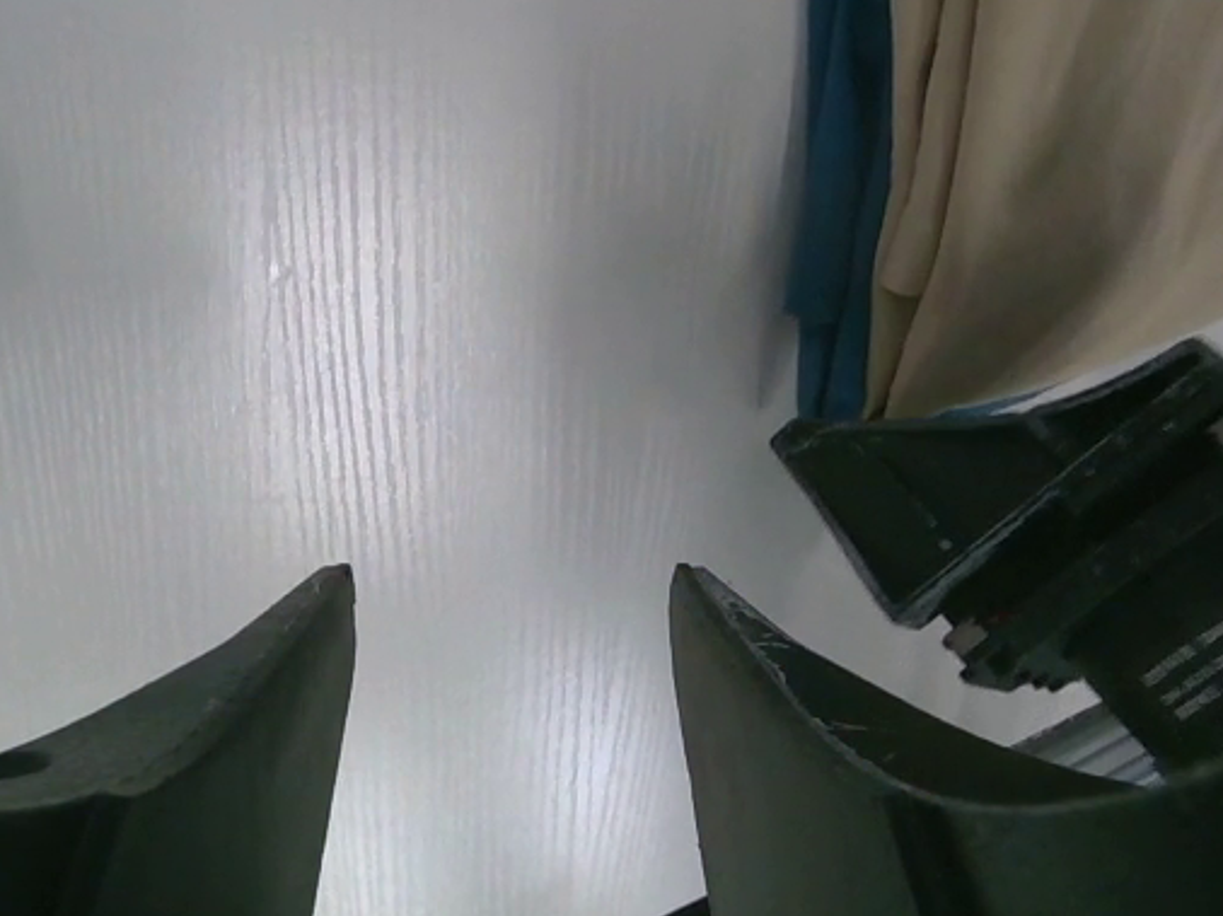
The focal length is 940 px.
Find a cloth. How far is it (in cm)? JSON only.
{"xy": [844, 32], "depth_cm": 26.0}
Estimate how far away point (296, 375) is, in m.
0.220
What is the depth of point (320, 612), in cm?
12.1
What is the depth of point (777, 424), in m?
0.313
